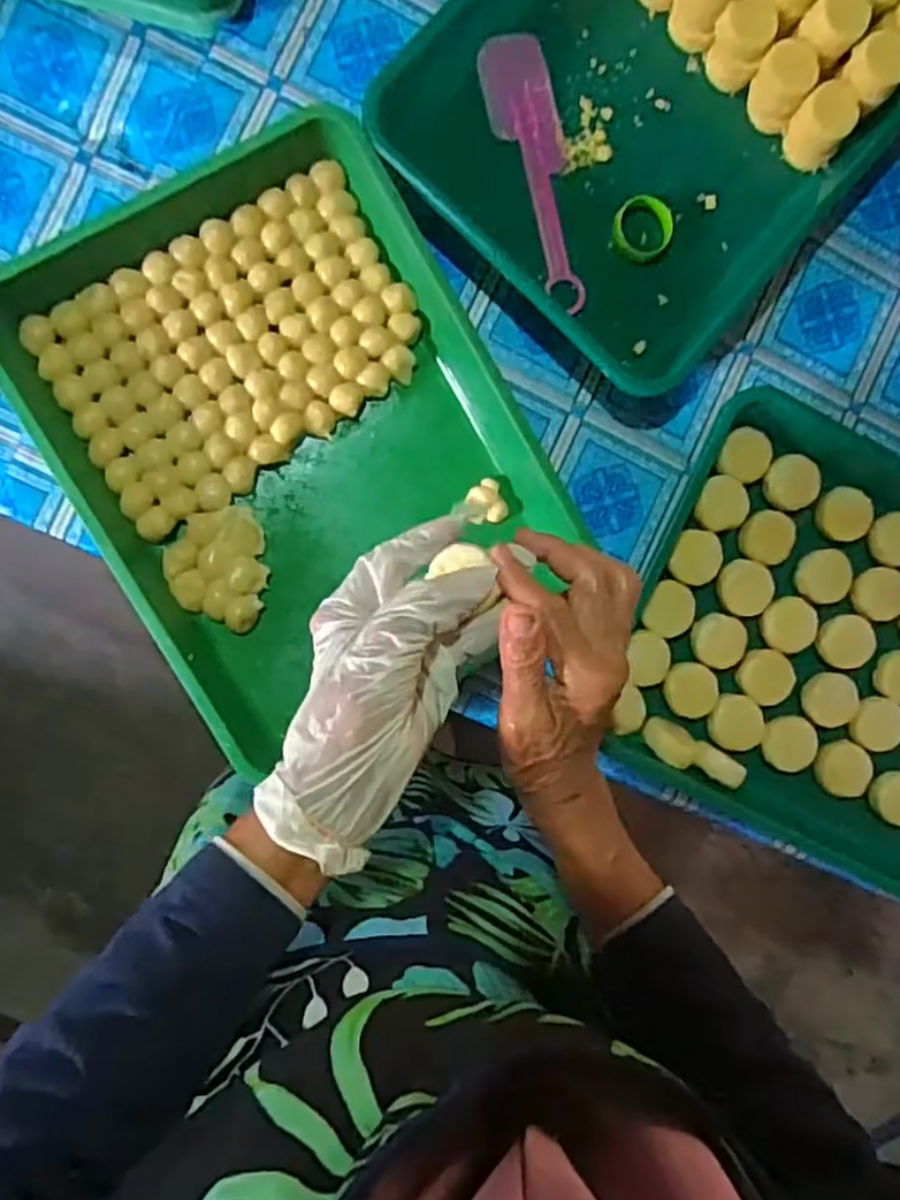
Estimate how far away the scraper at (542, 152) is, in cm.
53.4
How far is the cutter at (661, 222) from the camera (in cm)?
53.6
